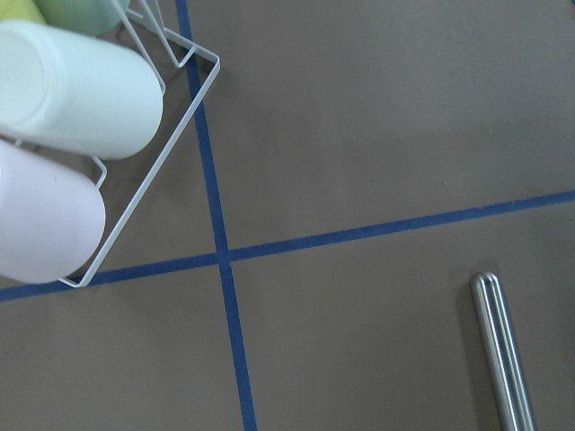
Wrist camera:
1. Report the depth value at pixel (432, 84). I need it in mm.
398 mm
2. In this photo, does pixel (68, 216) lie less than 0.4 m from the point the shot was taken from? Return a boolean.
True
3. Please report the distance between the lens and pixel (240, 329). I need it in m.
0.341 m
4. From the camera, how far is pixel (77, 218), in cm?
23.3 cm
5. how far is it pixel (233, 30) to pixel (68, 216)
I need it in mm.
244 mm
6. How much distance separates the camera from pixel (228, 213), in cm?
35.6 cm
